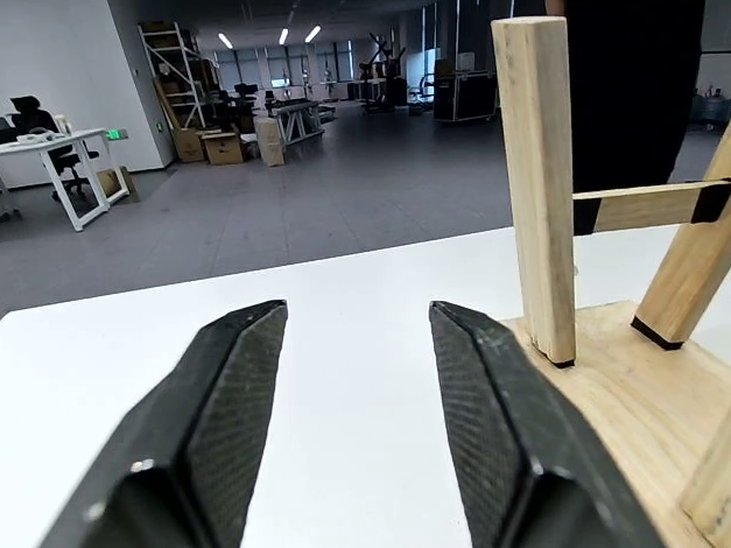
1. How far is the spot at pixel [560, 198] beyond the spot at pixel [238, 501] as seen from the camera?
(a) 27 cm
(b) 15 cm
(b)
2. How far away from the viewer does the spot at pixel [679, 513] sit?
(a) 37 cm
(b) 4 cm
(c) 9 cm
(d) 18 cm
(d)
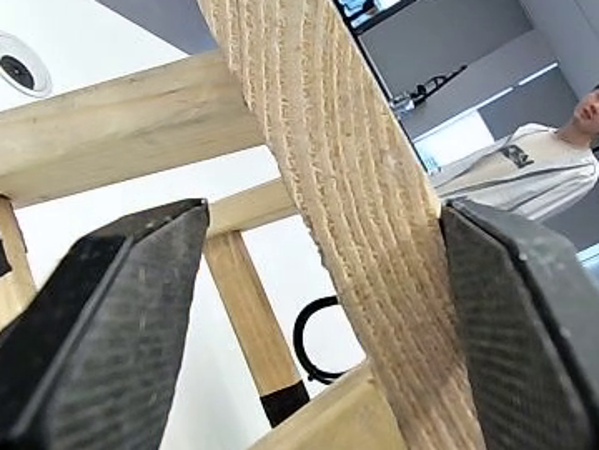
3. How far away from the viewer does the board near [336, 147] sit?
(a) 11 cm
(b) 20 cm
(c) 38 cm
(a)
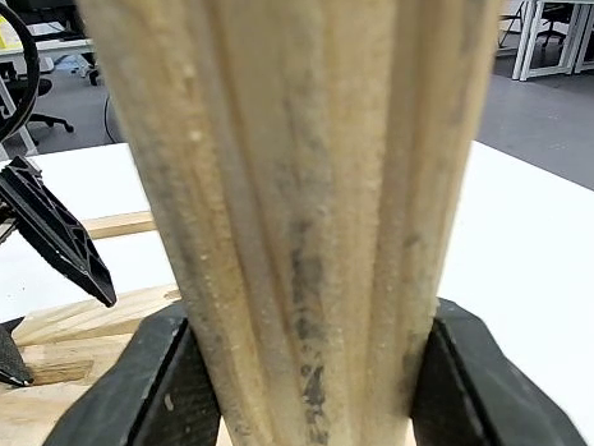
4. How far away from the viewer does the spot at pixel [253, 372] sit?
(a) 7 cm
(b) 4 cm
(a)
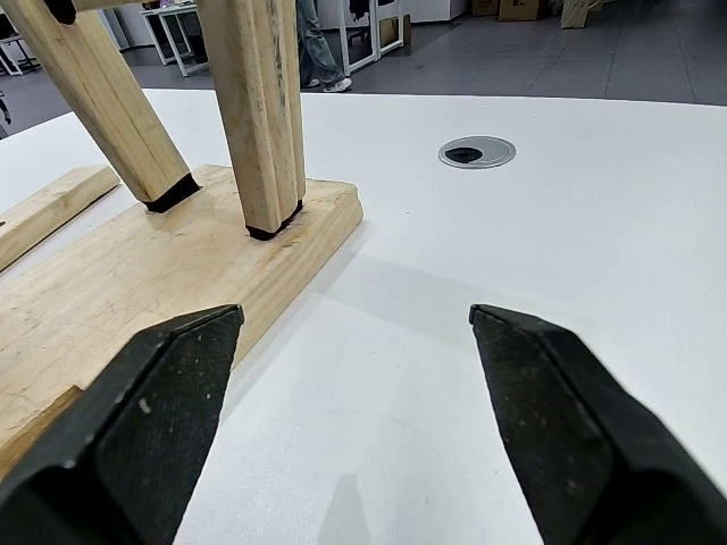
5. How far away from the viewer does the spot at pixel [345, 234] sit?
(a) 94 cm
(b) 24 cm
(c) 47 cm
(b)
